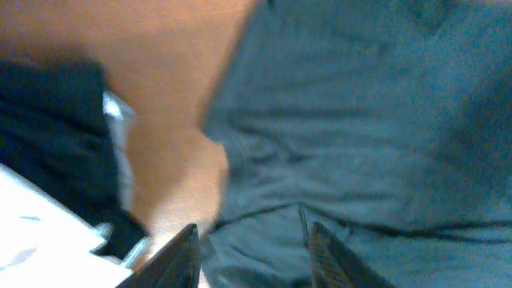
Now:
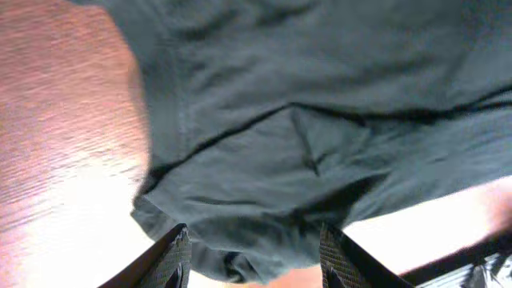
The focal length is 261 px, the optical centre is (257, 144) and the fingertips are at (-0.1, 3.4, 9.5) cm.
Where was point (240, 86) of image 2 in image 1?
[274, 188]
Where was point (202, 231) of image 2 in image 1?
[231, 274]
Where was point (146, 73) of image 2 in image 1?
[233, 174]
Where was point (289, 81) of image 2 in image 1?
[299, 190]
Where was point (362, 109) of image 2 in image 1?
[344, 216]
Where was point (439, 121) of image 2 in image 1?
[402, 237]
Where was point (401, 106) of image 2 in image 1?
[372, 221]
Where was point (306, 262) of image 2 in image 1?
out of view
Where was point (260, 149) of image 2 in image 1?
[278, 226]
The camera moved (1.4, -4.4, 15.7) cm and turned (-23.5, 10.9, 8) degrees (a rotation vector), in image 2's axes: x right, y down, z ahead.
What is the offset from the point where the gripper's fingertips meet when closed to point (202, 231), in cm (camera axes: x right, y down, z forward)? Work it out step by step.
Same point in image 1: (231, 274)
Lens distortion: small
With the camera's turn undone = (231, 274) rotated by (23.5, -10.9, -8) degrees = (195, 165)
Shift in y = 165 - 231 = -66 px
Pixels from centre = 165 - 144 = 21 px
Depth = (focal length × move down - pixels from centre × move ahead) / shift = (261 × (-4.4) - 21 × 15.7) / (-66) = (-1148.4 - 329.7) / (-66) = -1478.1 / (-66) = 22.4 cm
Right of the camera = (x - centre x) × depth / focal length = (202 - 257) × 22.4 / 261 = -4.7 cm
Down from the camera = (y - centre y) × depth / focal length = (231 - 144) × 22.4 / 261 = 7.5 cm
From the fingertips = (right, down, depth) - fingertips = (-4.7, 7.5, 22.4) - (-0.1, 3.4, 9.5) = (-4.6, 4.1, 12.9) cm
Between the fingers? no
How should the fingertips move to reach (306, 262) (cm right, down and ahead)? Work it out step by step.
Same point in image 1: out of view, so can't triangulate
Depth by eye ≈ 27.7 cm
Right of the camera = (x - centre x) × depth / focal length = (306 - 257) × 27.7 / 261 = 5.2 cm
Down from the camera = (y - centre y) × depth / focal length = (262 - 144) × 27.7 / 261 = 12.5 cm
From the fingertips = (right, down, depth) - fingertips = (5.2, 12.5, 27.7) - (-0.1, 3.4, 9.5) = (5.3, 9.1, 18.2) cm
Between the fingers? no
